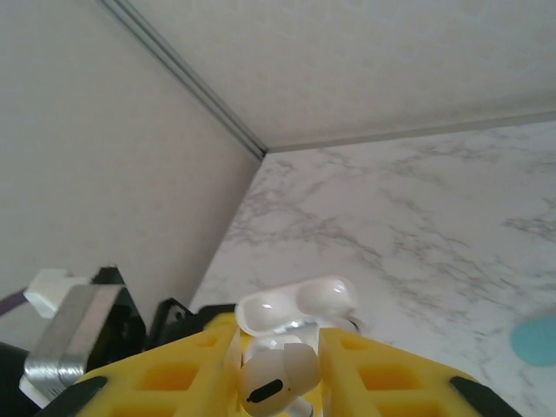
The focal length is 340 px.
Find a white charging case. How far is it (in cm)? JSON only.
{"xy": [281, 308], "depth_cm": 16.5}
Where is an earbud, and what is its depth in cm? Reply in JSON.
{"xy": [276, 375], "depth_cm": 9.1}
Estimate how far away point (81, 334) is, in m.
0.129
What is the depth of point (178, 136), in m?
0.776
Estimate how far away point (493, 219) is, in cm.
45.1
